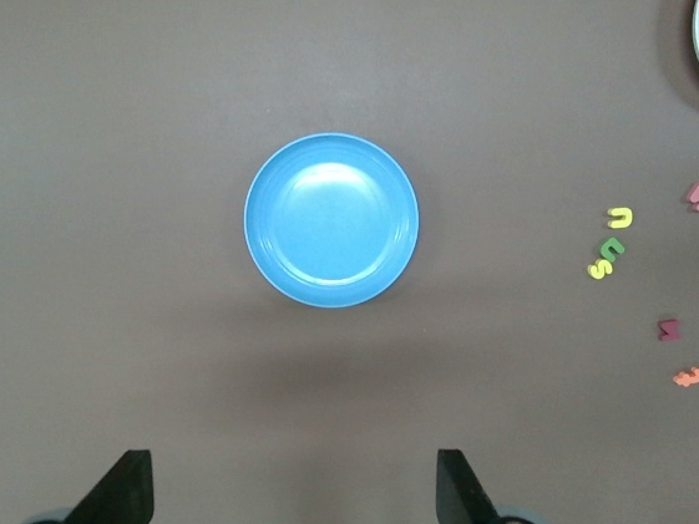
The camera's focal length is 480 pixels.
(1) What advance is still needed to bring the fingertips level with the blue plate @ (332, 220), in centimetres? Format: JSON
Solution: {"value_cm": 41.0}
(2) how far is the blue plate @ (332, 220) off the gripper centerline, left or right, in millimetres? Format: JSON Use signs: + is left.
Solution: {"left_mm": -16}
